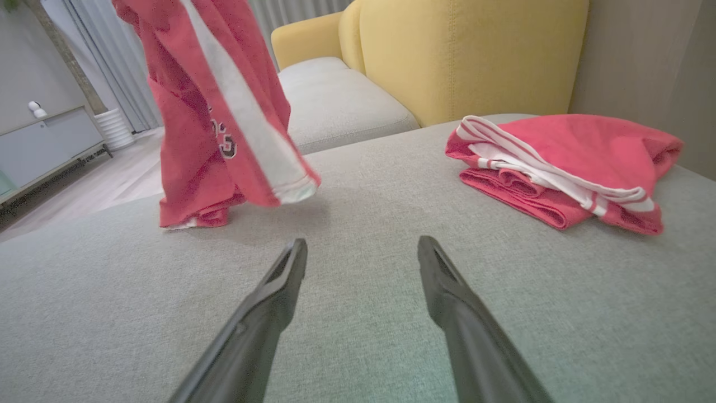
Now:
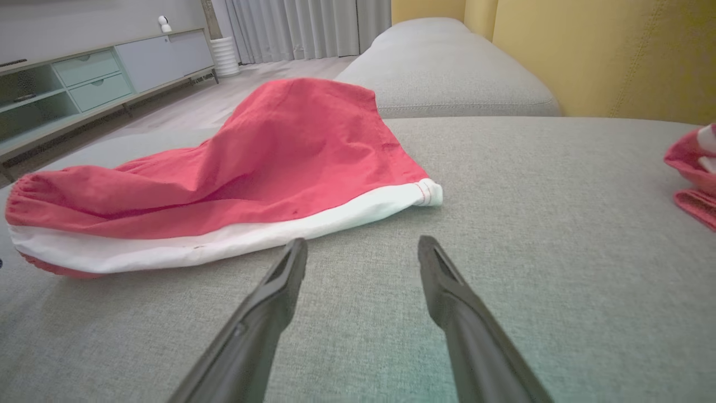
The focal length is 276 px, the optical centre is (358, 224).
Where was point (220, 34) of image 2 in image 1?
[105, 108]
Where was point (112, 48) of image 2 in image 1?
out of view
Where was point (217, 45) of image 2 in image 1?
[103, 119]
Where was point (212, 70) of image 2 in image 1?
[103, 145]
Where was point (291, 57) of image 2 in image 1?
hidden
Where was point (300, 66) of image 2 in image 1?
hidden
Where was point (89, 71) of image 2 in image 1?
out of view
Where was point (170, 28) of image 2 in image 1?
[44, 112]
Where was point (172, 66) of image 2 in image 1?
[54, 151]
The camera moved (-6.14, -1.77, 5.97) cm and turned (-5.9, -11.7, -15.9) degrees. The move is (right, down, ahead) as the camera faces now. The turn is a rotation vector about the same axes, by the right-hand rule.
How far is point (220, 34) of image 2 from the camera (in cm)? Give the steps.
In image 1: (105, 108)
Lens distortion: too large to triangulate
Depth ~ 306.5 cm
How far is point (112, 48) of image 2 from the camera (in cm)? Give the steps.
In image 1: out of view, so can't triangulate
Depth ~ 178.3 cm
